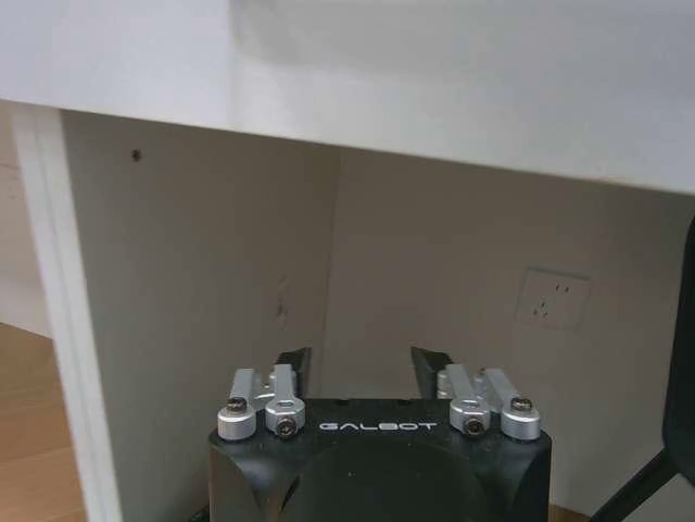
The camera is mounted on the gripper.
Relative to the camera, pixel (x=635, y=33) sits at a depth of 0.116 m.
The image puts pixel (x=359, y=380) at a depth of 0.749 m.
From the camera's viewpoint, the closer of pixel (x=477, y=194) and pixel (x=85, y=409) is pixel (x=85, y=409).
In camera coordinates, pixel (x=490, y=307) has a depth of 0.615 m.
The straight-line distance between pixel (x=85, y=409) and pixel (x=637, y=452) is 0.722 m.
